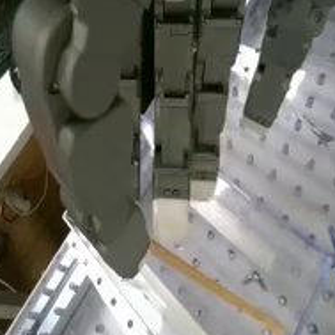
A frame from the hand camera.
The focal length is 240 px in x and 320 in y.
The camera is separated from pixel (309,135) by 249 mm.
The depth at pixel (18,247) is 1254 mm.
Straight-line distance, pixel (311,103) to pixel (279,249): 125 mm.
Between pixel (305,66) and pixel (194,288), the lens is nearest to pixel (194,288).
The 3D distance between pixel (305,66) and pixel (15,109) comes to 530 mm.
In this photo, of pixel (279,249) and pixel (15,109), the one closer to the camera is pixel (279,249).
